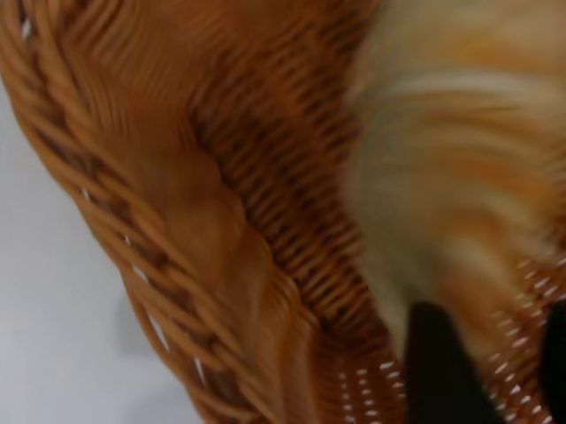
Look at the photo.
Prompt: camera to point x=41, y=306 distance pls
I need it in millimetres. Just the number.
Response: 230

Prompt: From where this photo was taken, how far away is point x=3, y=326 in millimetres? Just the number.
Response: 228

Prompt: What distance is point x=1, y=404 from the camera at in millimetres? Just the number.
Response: 230

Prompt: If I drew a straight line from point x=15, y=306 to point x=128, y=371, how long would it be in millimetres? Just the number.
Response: 54

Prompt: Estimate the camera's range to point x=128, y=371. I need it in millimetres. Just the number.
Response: 237

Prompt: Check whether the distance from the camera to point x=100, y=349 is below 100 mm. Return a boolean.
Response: false

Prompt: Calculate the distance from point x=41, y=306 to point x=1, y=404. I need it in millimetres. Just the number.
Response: 45

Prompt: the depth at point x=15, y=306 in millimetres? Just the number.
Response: 228

